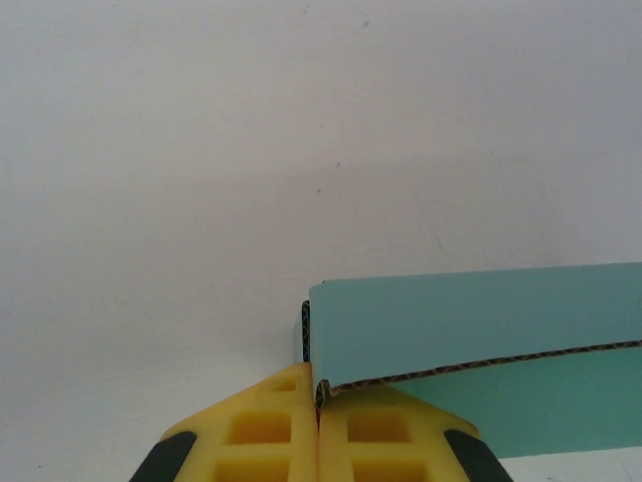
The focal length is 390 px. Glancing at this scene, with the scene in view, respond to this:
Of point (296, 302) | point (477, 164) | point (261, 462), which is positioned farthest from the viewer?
point (477, 164)

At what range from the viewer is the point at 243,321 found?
0.633 feet

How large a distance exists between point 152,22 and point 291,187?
132 millimetres

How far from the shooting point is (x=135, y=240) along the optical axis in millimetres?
198

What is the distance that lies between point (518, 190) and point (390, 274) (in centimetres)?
9.0

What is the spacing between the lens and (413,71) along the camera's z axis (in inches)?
9.24

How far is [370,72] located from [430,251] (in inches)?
4.39

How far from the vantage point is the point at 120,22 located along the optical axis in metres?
0.229

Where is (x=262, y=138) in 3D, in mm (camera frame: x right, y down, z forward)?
(-30, -57, 217)

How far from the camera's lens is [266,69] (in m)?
0.228

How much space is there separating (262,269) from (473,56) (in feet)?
0.600

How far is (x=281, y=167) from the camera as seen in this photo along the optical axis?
214 mm

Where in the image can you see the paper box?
(471, 322)

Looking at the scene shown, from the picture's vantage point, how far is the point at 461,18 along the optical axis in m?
0.247

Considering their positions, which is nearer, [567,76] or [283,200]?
[283,200]

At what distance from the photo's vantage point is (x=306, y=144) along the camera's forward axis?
218 mm

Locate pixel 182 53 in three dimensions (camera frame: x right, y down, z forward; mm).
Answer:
(-79, -108, 227)

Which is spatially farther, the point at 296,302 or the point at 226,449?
the point at 296,302
